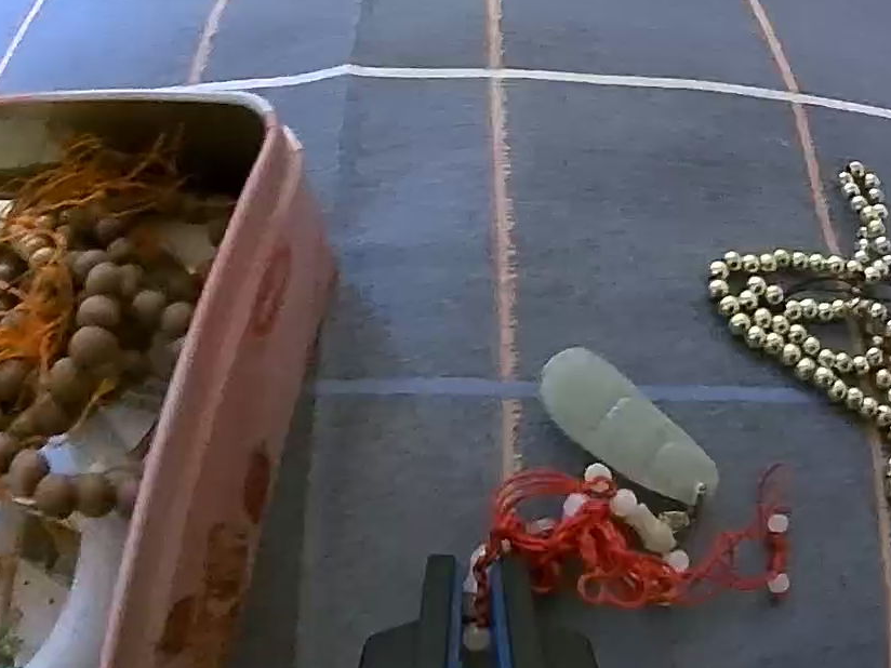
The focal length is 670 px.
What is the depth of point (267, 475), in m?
0.13
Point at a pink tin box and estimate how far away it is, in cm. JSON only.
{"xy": [214, 438], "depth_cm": 10.3}
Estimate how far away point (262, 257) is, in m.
0.11
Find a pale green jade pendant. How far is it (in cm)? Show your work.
Location: (625, 432)
Edges: (547, 362), (701, 501)
Size in the image = sqrt((701 - 547)^2 + (501 - 362)^2) = 207 px
Real size ≈ 4.4 cm
Depth = focal length * real size / size in the image = 670 * 4.4 / 207 = 14.2 cm
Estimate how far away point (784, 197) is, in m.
0.16
